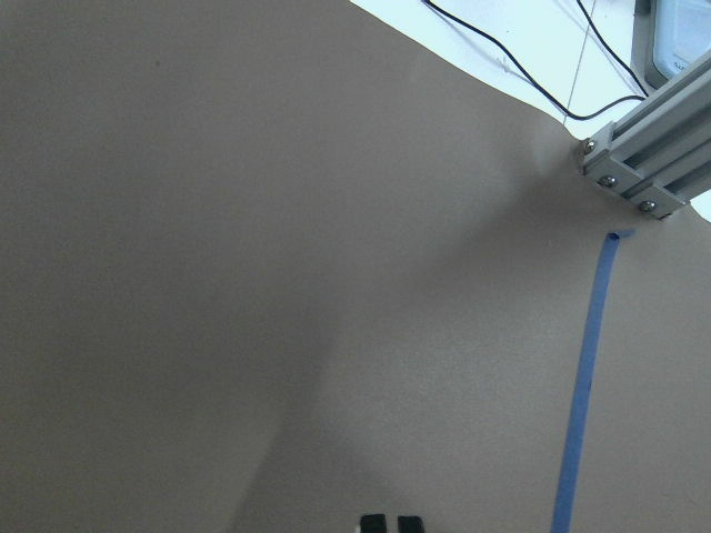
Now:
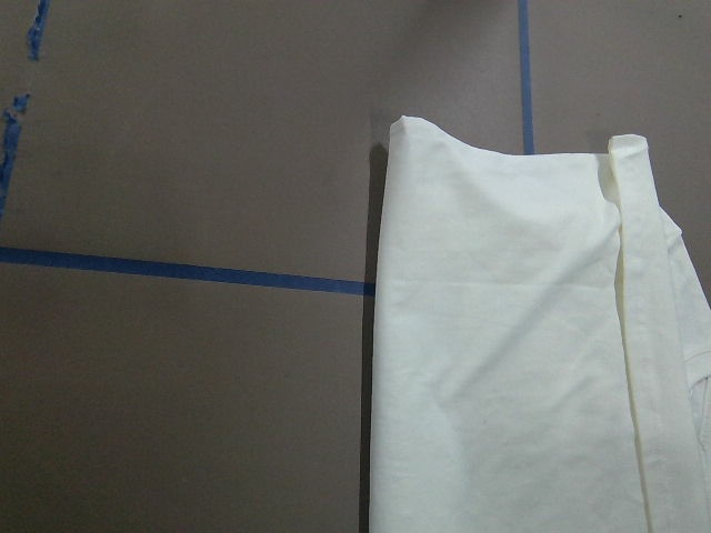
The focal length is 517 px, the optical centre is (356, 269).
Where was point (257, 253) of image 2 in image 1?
out of view
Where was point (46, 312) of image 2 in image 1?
out of view
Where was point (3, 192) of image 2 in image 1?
out of view
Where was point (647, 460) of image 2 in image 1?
out of view
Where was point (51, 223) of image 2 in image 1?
out of view
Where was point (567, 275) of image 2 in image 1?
out of view
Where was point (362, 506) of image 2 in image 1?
out of view
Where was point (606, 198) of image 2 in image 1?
out of view
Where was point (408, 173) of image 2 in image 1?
out of view
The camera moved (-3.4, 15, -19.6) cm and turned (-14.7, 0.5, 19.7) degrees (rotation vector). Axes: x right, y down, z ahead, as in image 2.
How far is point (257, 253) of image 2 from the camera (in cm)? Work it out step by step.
Match in image 1: out of view, so can't triangulate
Depth: about 37.4 cm
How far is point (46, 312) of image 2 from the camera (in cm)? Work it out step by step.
Match in image 1: out of view, so can't triangulate
Depth: about 33.3 cm
